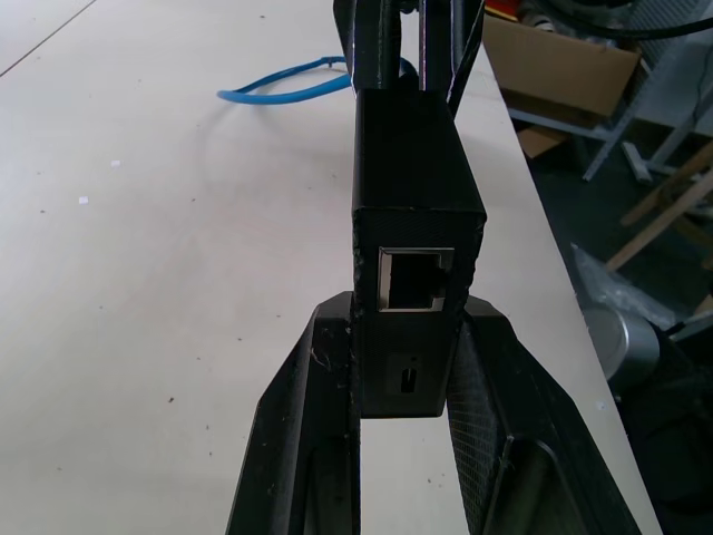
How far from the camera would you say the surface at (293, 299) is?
21.7 cm
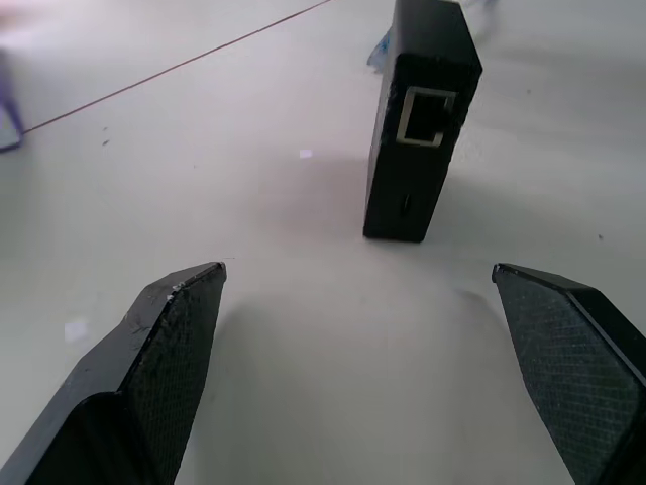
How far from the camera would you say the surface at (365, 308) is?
11.0 cm
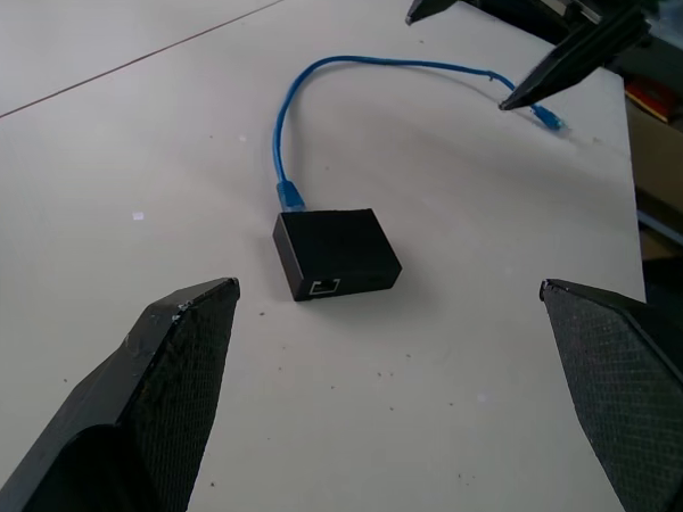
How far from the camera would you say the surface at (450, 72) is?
43.0 cm
